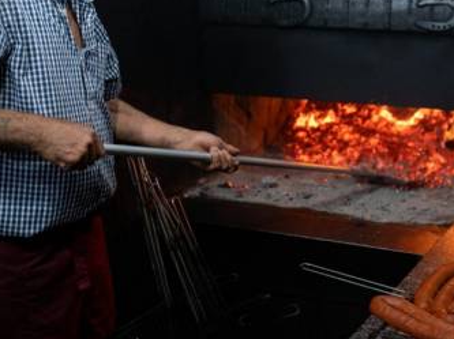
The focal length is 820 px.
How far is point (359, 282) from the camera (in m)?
2.718
